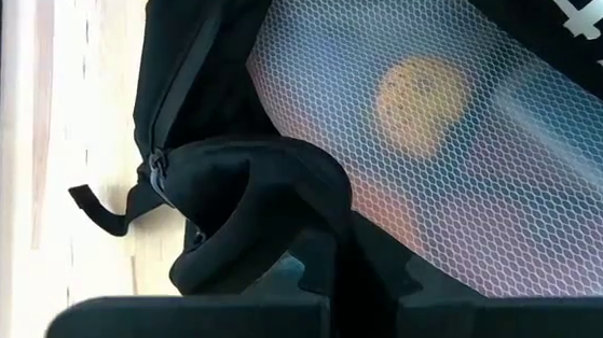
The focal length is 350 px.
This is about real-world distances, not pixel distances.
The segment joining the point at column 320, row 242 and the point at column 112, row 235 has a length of 31.0 cm.
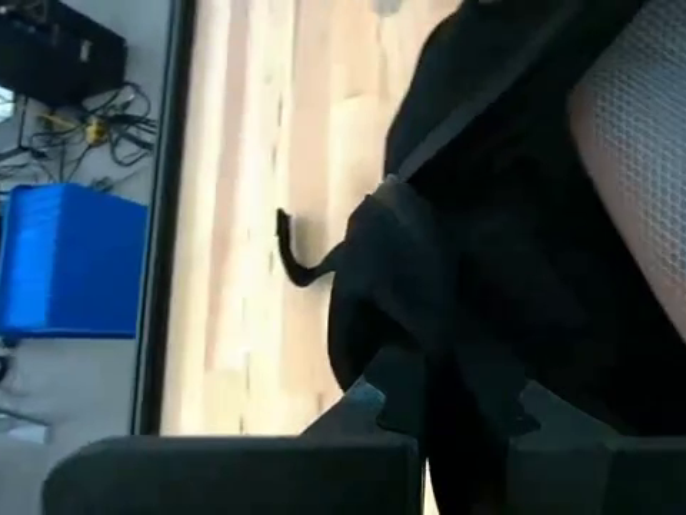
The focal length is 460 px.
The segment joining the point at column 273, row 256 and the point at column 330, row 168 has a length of 8.7 cm.
